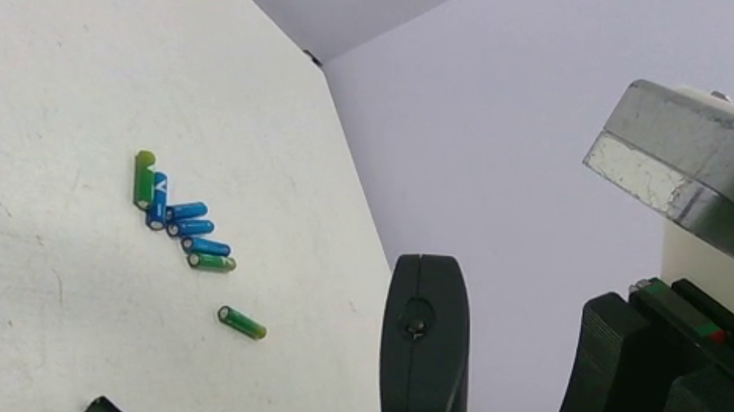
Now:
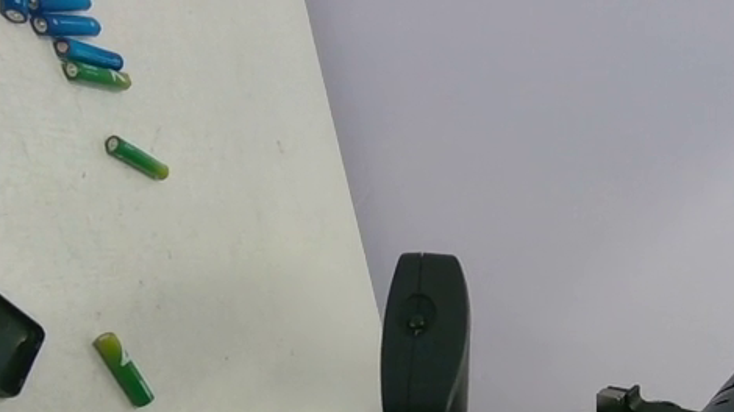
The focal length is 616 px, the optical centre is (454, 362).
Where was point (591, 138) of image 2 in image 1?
[629, 264]
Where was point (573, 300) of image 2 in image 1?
out of view
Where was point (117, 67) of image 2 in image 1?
[226, 254]
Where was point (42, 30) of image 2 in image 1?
[174, 233]
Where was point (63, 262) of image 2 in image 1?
[189, 409]
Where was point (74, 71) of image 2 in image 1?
[195, 259]
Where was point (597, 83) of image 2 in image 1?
[626, 217]
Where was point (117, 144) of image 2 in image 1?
[228, 312]
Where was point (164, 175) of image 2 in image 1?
[263, 335]
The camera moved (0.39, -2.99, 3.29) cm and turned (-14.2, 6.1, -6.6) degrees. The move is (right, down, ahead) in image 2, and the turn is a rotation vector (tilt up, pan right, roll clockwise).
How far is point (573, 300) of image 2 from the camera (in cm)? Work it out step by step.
Match in image 1: out of view, so can't triangulate
Depth by eye ≈ 78.5 cm
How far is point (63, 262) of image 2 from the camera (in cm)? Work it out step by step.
Match in image 1: (189, 409)
Lens distortion: small
Corrected for the turn = (189, 409) rotated by (14.2, -6.1, 6.6) degrees = (106, 216)
Disparity in y = 216 - 262 = -46 px
Pixels from centre = 216 - 362 = -146 px
Depth = (focal length * move down - pixels from centre * move ahead) / disparity = (616 * (-2.99) - (-146) * 3.29) / (-46) = (-1841.84 - (-480.34)) / (-46) = -1361.5 / (-46) = 29.6 cm
